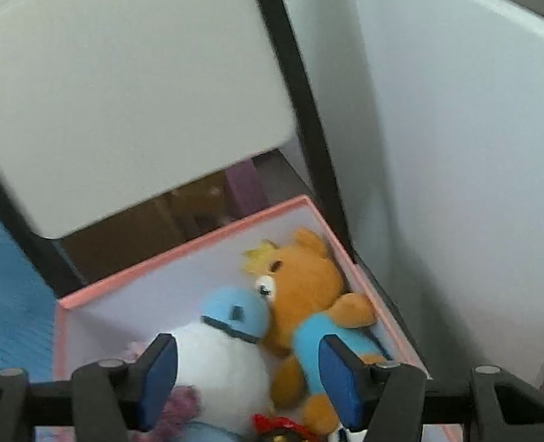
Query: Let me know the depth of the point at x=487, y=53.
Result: About 243 millimetres
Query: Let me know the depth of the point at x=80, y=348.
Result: About 444 millimetres
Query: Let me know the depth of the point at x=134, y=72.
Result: About 368 millimetres
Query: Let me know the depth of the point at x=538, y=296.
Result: About 291 millimetres
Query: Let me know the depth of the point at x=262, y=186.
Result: About 1187 millimetres
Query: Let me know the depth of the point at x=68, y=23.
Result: About 327 millimetres
